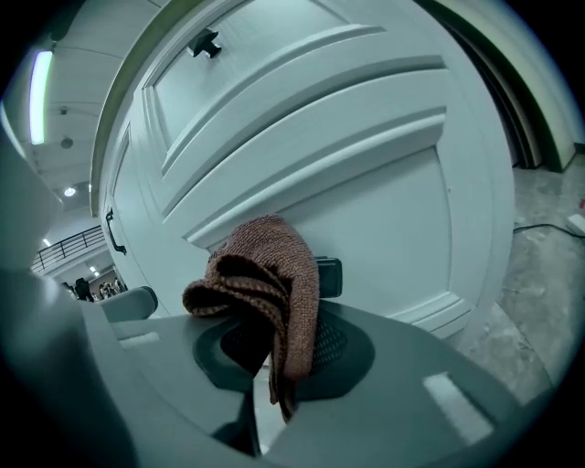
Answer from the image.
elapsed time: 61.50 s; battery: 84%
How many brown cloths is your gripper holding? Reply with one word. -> One
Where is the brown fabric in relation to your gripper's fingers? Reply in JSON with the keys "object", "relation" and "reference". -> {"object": "brown fabric", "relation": "between", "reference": "gripper fingers"}
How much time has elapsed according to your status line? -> 61.50 seconds
Depth estimate for the spot at (374, 309), please. In centimetres, please. Round it. -> 10 cm
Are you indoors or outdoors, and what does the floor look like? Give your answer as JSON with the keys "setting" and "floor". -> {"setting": "indoors", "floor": "grey, mottled and smooth"}
dist the spot at (353, 108) to the cloth at (264, 279) in centimetres? Round it. -> 11 cm
